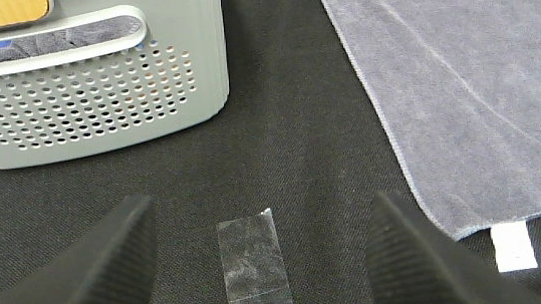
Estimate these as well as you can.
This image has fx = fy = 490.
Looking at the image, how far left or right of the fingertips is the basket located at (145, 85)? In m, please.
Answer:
Left by 0.085 meters
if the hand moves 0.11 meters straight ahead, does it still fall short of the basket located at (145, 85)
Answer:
Yes
